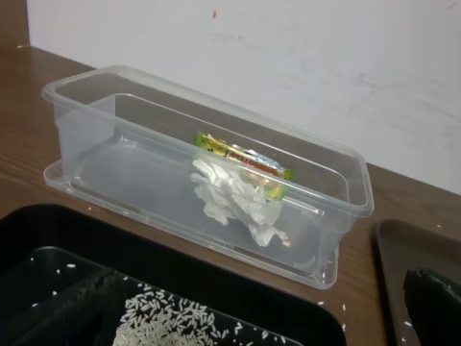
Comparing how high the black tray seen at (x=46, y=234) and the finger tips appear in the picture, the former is higher.
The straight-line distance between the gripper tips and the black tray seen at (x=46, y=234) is 24.4 cm.
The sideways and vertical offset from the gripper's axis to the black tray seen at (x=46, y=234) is 18.1 cm to the left and 8.7 cm down.
